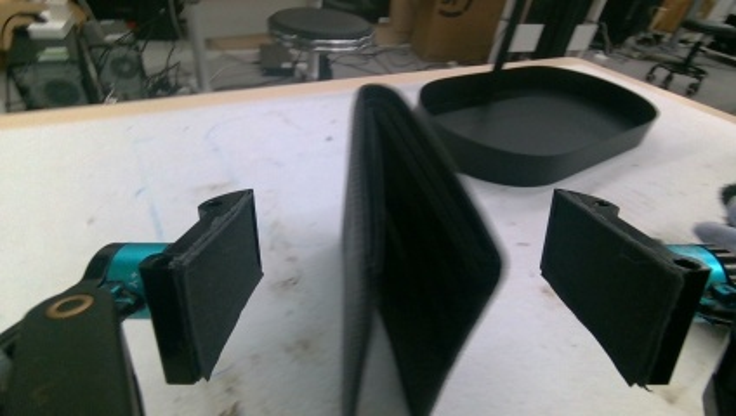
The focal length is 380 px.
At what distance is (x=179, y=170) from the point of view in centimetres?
27.0

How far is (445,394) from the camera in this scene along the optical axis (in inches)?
6.52

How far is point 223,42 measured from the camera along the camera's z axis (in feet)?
7.182

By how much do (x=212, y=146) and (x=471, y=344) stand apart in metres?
0.239

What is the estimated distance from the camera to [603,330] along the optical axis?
0.270ft

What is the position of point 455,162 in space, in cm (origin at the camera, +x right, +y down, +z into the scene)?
(7.1, -3.8, 30.7)

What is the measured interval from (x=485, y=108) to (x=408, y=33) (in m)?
2.624

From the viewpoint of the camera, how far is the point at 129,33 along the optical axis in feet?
4.574

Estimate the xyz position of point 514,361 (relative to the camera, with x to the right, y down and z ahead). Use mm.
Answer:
(71, 75, 182)

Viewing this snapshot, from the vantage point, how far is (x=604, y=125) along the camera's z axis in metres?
0.431

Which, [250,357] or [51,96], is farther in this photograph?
[51,96]

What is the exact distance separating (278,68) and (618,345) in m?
2.282

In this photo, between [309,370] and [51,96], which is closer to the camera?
[309,370]

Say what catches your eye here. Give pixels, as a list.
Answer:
- wallet [417, 252]

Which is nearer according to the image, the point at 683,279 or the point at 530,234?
the point at 683,279

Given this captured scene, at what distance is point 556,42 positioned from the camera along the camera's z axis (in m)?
1.751

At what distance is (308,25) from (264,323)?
1.054 m

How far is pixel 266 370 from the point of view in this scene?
16.5 cm
